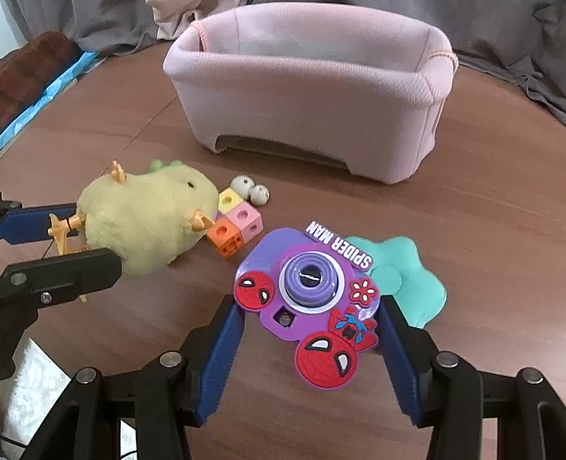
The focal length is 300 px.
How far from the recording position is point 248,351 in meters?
0.180

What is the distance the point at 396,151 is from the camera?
0.686 feet

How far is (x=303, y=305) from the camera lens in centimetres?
10.5

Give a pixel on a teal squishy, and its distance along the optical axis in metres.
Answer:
(408, 280), 0.173 metres

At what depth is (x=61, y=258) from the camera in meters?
0.095

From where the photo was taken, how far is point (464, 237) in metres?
0.213

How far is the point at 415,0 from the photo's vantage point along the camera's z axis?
362 mm

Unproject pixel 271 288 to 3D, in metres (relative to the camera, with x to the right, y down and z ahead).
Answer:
(-0.005, 0.022, 0.111)

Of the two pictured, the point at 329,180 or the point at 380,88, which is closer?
the point at 380,88

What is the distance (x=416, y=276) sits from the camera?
17.4 centimetres

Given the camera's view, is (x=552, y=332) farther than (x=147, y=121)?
No

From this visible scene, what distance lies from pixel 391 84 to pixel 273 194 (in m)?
0.132

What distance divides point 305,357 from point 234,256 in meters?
0.134

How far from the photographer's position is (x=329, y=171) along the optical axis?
26.3cm

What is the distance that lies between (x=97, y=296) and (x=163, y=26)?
1.879 feet

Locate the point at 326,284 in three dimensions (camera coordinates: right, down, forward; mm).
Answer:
(15, 19, 103)

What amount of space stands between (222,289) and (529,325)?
0.767ft

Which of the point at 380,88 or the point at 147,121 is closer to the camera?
the point at 380,88
